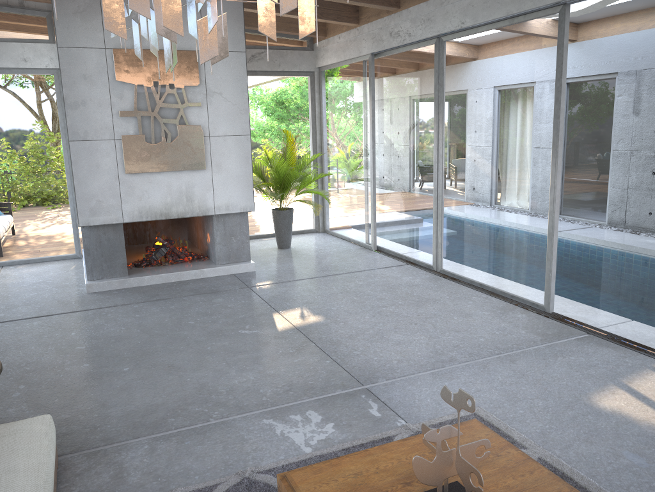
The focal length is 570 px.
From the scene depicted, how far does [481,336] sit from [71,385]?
326 cm

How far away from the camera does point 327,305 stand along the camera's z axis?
5793mm

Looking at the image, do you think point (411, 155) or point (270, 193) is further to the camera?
point (270, 193)

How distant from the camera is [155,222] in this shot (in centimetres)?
870

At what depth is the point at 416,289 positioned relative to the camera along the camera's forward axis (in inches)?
246

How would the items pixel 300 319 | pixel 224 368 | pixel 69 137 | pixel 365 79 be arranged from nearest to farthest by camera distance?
pixel 224 368
pixel 300 319
pixel 69 137
pixel 365 79

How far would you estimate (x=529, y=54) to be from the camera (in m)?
5.22

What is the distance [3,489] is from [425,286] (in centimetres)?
468

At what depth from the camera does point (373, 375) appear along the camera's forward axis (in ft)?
13.6

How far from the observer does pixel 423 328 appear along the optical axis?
16.6ft

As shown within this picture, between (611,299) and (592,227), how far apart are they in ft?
13.2

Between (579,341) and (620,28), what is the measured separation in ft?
21.7

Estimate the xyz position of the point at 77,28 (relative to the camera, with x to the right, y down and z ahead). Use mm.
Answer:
(-2646, -2294, 5993)

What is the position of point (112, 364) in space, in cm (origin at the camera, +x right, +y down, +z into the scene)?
(-169, 93, 447)

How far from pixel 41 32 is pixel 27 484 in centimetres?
704

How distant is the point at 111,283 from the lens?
6588 millimetres

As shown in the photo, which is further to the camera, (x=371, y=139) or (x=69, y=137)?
(x=371, y=139)

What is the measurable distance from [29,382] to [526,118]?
4.77m

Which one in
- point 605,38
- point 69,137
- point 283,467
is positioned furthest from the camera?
point 605,38

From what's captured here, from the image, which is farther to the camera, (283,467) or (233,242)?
(233,242)

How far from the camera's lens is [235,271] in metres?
7.17

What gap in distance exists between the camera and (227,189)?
6949 mm

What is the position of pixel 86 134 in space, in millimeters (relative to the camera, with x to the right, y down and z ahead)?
(-2641, -1221, 6204)
